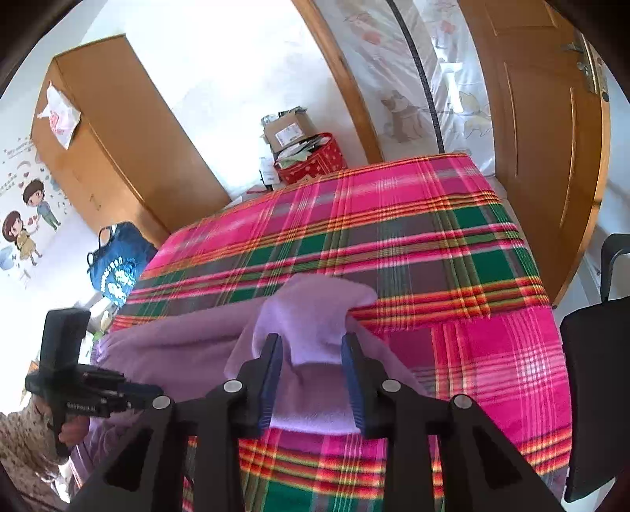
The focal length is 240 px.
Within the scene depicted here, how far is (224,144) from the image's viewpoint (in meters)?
1.24

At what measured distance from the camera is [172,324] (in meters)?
0.28

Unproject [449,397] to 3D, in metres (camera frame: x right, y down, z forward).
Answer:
(0.091, 0.080, 0.127)

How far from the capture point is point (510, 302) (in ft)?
0.47

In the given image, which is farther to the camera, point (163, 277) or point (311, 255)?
point (163, 277)

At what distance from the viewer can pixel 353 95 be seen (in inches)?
35.88

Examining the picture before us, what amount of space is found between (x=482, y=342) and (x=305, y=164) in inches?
40.02

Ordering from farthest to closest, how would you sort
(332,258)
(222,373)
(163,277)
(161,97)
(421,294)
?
(161,97)
(163,277)
(332,258)
(222,373)
(421,294)

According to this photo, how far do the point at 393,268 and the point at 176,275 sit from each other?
0.40 metres

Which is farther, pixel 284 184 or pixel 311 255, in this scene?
pixel 284 184

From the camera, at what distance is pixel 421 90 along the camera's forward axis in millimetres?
975

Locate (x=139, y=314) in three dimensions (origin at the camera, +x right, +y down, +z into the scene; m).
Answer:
(-0.348, 0.077, 0.394)

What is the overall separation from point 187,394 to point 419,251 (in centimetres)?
28.1

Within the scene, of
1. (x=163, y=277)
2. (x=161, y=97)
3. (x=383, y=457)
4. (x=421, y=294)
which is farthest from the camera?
(x=161, y=97)

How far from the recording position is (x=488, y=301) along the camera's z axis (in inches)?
6.08

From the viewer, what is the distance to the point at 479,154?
3.784 ft

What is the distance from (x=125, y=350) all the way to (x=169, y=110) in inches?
58.47

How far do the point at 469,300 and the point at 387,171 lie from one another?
0.27 m

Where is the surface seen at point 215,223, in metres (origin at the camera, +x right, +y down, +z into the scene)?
(-0.215, -0.117, 0.496)

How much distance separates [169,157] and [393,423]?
150.7 centimetres

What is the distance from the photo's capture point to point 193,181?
125.2 cm

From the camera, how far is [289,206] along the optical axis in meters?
0.40

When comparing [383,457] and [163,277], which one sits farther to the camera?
[163,277]
